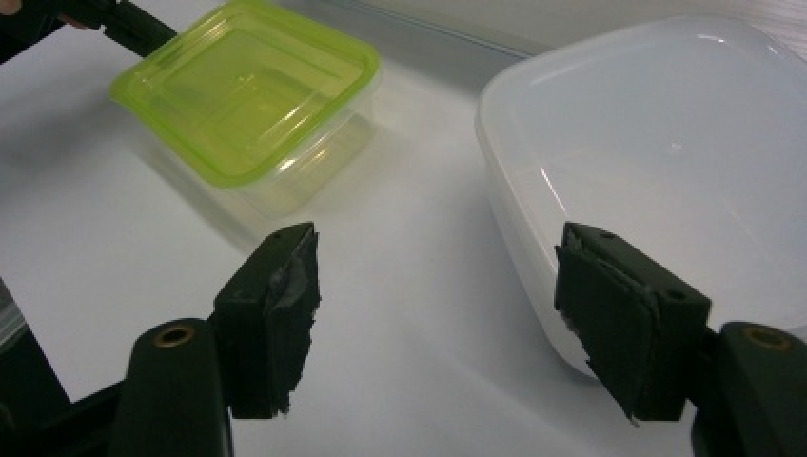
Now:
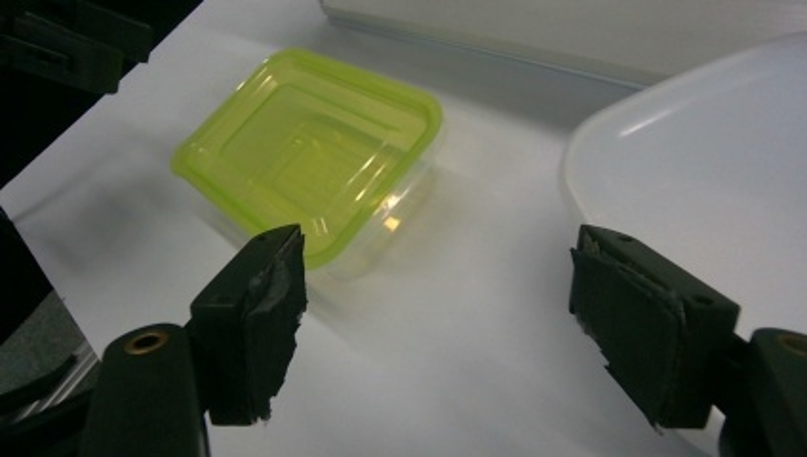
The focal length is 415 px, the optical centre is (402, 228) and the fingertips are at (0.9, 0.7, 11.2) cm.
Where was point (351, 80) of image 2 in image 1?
[301, 30]
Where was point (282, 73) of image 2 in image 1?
[236, 19]
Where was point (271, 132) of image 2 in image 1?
[218, 72]
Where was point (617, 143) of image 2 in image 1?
[526, 92]
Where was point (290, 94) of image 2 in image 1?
[241, 38]
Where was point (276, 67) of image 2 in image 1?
[231, 13]
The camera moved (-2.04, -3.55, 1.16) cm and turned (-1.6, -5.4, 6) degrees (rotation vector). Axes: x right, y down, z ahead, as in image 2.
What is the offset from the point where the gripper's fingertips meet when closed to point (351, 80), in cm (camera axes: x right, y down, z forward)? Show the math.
Same point in image 1: (301, 30)
Lens distortion: small
With the camera's turn undone = (301, 30) rotated by (1.6, 5.4, -6) degrees = (320, 29)
Disparity in y = 29 - 80 = -51 px
Pixels from centre = 29 - 228 = -199 px
Depth = (focal length * move down - pixels from centre * move ahead) / disparity = (415 * (-3.55) - (-199) * 1.16) / (-51) = (-1473.25 - (-230.84)) / (-51) = -1242.41 / (-51) = 24.4 cm
Right of the camera = (x - centre x) * depth / focal length = (351 - 402) * 24.4 / 415 = -3.0 cm
Down from the camera = (y - centre y) * depth / focal length = (80 - 228) * 24.4 / 415 = -8.7 cm
Offset = (right, down, depth) - fingertips = (-3.0, -8.7, 24.4) - (0.9, 0.7, 11.2) = (-3.9, -9.4, 13.2) cm
Between the fingers? no
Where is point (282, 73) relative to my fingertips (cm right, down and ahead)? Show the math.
Same point in image 1: (236, 19)
Lens distortion: small
With the camera's turn undone = (236, 19) rotated by (1.6, 5.4, -6) degrees = (257, 28)
Disparity in y = 28 - 73 = -45 px
Pixels from centre = 28 - 228 = -200 px
Depth = (focal length * move down - pixels from centre * move ahead) / disparity = (415 * (-3.55) - (-200) * 1.16) / (-45) = (-1473.25 - (-232)) / (-45) = -1241.25 / (-45) = 27.6 cm
Right of the camera = (x - centre x) * depth / focal length = (282 - 402) * 27.6 / 415 = -8.0 cm
Down from the camera = (y - centre y) * depth / focal length = (73 - 228) * 27.6 / 415 = -10.3 cm
Offset = (right, down, depth) - fingertips = (-8.0, -10.3, 27.6) - (0.9, 0.7, 11.2) = (-8.9, -11.0, 16.4) cm
Between the fingers? no
